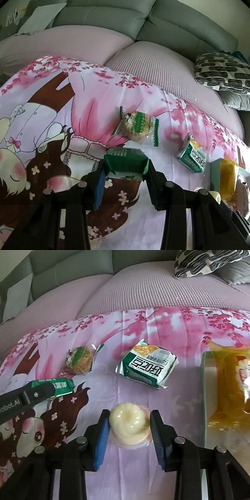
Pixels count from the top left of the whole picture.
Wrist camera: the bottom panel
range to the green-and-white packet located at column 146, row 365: 17.9 centimetres.
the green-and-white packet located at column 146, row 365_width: 6.5 centimetres.
